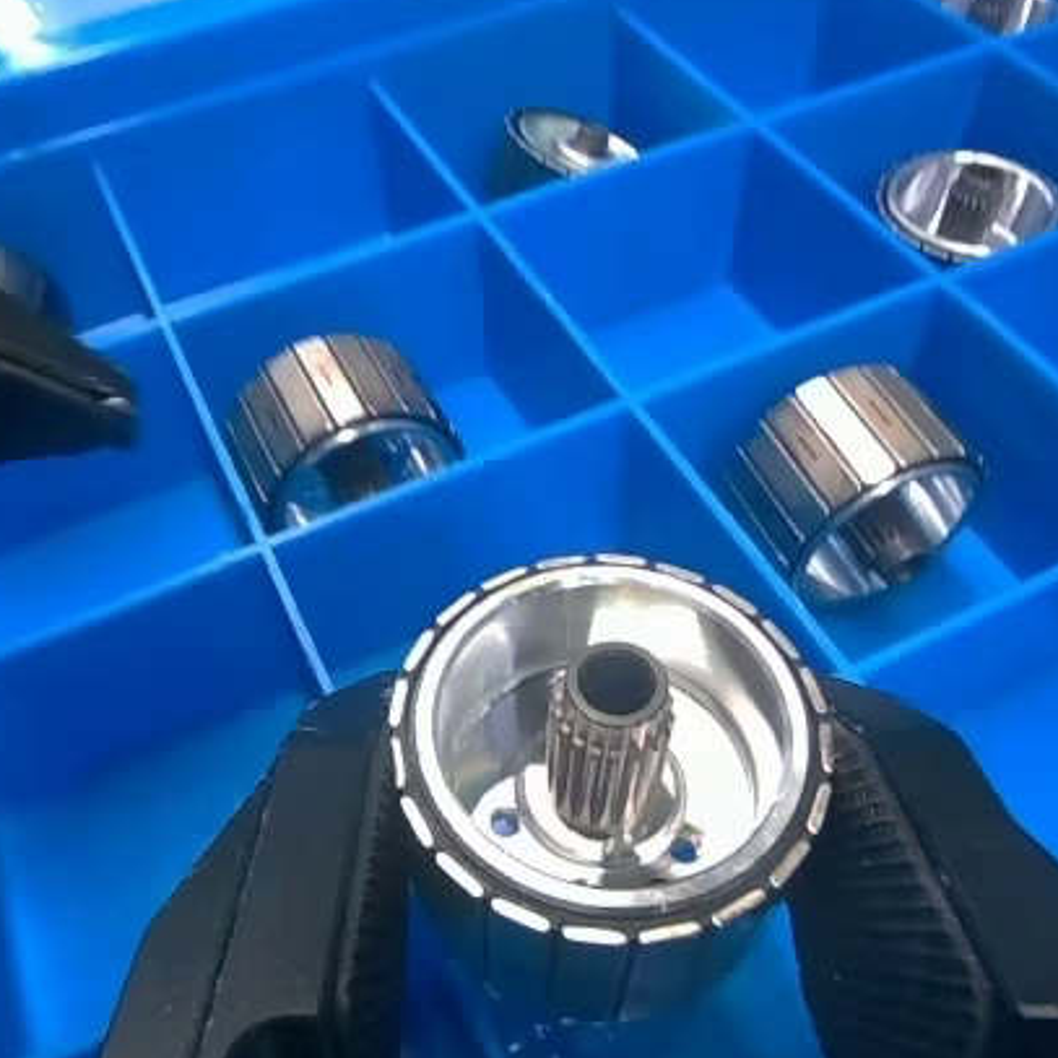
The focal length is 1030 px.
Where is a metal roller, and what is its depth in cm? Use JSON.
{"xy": [606, 770], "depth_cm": 7.9}
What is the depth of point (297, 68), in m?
0.179
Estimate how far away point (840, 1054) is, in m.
0.078
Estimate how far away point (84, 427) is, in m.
0.095
